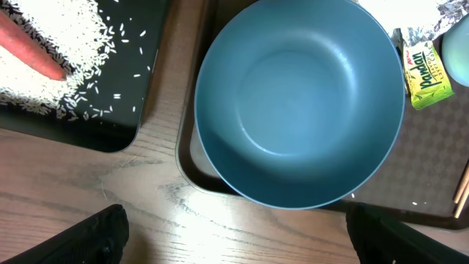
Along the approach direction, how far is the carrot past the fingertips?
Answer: 149 mm
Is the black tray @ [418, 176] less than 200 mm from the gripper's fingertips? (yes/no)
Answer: No
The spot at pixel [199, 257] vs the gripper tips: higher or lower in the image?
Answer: Lower
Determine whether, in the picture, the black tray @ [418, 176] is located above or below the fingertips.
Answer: Above
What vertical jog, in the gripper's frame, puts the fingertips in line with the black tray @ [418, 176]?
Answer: Down 111 mm
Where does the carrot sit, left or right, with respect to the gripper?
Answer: Left
